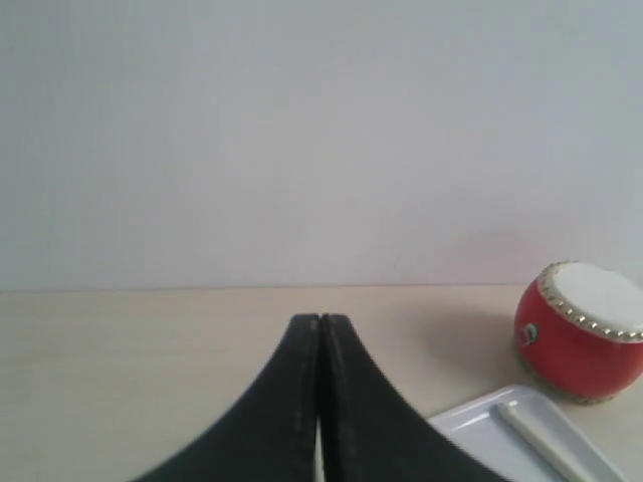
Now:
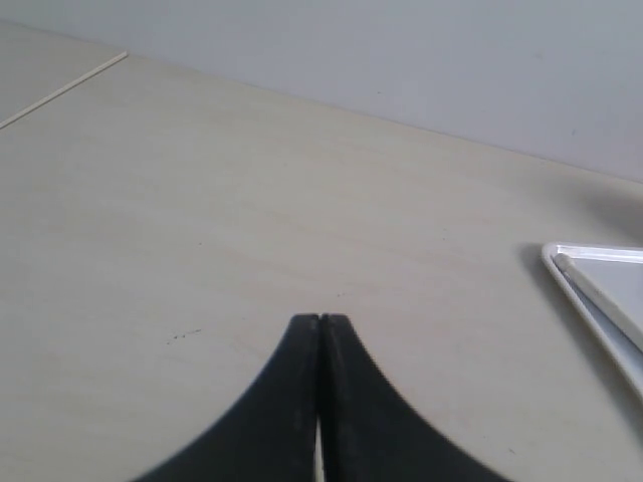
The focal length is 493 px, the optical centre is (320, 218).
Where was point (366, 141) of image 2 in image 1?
[192, 341]
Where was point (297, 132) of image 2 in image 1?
[109, 361]
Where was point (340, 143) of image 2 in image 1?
[162, 358]
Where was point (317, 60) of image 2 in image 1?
[117, 258]
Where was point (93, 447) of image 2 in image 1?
out of view
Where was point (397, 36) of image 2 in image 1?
[198, 219]
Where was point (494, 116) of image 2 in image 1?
[318, 265]
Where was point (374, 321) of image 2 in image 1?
out of view
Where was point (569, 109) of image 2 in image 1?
[382, 245]
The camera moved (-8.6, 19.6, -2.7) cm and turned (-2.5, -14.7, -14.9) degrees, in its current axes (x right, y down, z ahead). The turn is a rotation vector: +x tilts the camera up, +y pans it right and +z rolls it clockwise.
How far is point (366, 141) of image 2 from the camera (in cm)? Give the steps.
In image 1: (192, 341)
Lens distortion: small
Without the rotation = (192, 341) rotated by (2.5, 14.7, 14.9) degrees = (297, 295)
Shift in y = 295 - 141 = 154 px
Pixels from centre = 295 - 218 = 77 px
Depth = (focal length × move down - pixels from centre × move ahead) / shift = (493 × 19.6 - 77 × (-2.7)) / 154 = (9662.8 - (-207.9)) / 154 = 9870.7 / 154 = 64.1 cm
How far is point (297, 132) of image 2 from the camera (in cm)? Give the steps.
In image 1: (109, 361)
Lens distortion: small
Without the rotation = (109, 361) rotated by (2.5, 14.7, 14.9) degrees = (223, 290)
Shift in y = 290 - 132 = 158 px
Pixels from centre = 290 - 218 = 72 px
Depth = (focal length × move down - pixels from centre × move ahead) / shift = (493 × 19.6 - 72 × (-2.7)) / 158 = (9662.8 - (-194.4)) / 158 = 9857.2 / 158 = 62.4 cm
